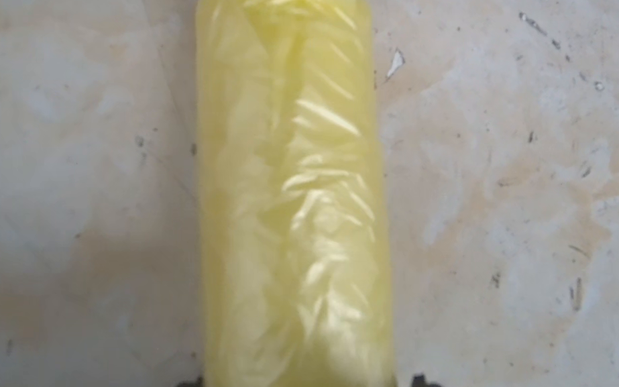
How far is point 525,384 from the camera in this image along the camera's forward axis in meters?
0.12

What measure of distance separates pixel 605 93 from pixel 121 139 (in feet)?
0.46

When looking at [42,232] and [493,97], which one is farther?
[493,97]

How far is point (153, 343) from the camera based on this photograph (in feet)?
0.32

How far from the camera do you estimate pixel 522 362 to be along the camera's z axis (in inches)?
4.88

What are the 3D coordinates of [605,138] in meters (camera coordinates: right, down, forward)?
(0.089, -0.016, 0.139)

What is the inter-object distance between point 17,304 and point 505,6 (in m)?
0.14

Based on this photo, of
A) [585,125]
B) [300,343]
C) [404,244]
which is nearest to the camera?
[300,343]

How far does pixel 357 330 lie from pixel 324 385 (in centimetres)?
1.0

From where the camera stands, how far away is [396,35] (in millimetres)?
120

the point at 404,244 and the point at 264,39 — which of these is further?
the point at 404,244

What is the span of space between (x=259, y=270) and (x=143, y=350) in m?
0.04

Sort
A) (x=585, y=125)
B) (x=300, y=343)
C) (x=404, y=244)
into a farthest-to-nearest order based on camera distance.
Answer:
(x=585, y=125), (x=404, y=244), (x=300, y=343)

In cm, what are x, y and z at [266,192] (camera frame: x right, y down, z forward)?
(-0.8, 0.0, 8.1)

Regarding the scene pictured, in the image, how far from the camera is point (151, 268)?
99 millimetres

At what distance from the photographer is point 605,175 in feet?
0.45

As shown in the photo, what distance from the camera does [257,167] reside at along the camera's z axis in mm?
81

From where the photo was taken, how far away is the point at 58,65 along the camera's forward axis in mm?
96

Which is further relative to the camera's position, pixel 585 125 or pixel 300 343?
pixel 585 125

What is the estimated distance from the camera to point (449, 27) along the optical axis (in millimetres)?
126

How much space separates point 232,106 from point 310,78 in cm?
1.6

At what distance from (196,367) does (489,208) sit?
8.3cm

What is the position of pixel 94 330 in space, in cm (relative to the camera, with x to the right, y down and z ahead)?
(-4.4, 2.6, 9.5)
